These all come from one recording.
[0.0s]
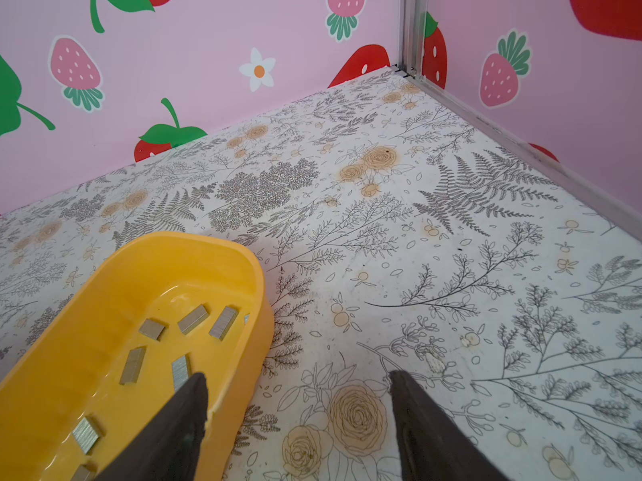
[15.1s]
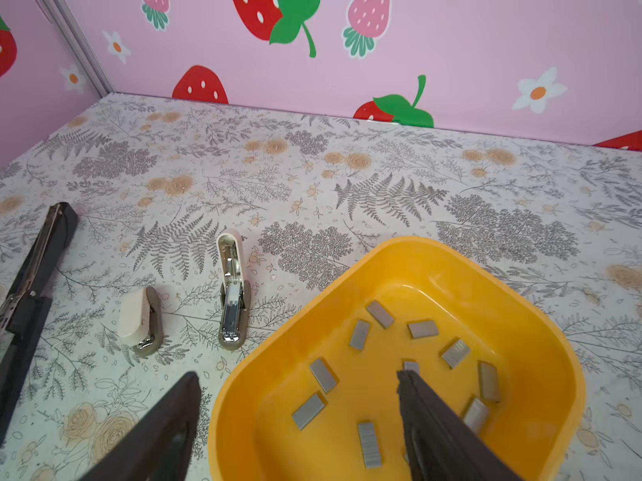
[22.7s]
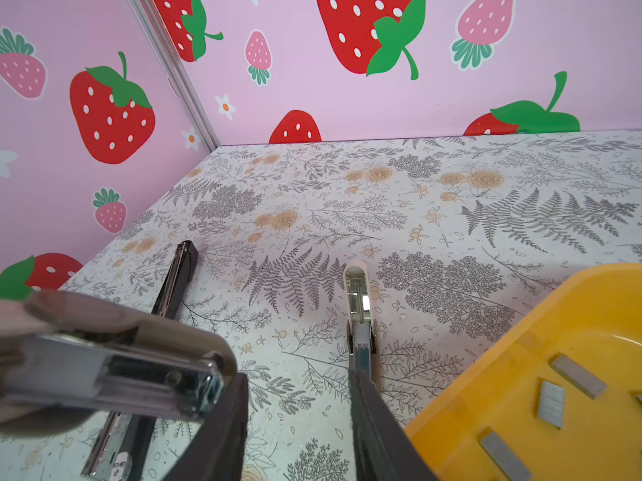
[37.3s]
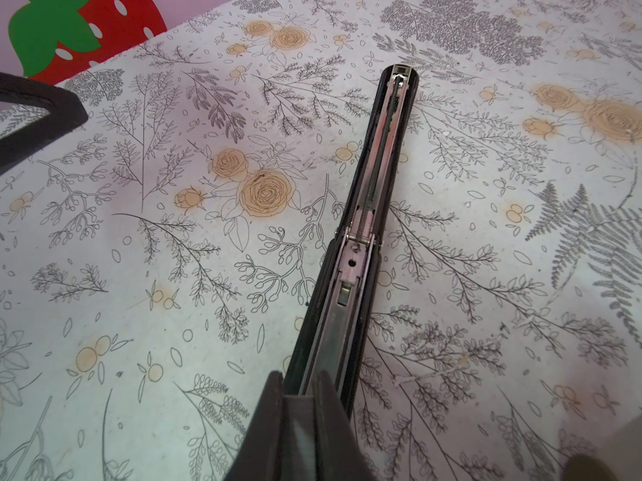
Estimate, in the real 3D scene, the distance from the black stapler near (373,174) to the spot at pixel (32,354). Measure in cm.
22
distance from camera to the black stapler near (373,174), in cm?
16
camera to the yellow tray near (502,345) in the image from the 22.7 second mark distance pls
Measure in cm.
18
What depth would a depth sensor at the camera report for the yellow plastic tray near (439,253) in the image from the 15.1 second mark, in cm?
26
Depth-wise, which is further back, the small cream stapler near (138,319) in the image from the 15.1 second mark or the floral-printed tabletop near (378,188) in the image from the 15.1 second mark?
floral-printed tabletop
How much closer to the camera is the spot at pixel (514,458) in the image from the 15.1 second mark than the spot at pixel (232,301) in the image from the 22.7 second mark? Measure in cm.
16
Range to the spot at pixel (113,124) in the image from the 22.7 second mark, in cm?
56
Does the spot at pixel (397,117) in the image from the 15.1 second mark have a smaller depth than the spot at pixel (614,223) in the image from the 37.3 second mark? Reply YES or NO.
NO
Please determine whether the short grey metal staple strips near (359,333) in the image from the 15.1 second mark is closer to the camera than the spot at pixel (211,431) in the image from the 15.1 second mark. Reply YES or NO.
NO
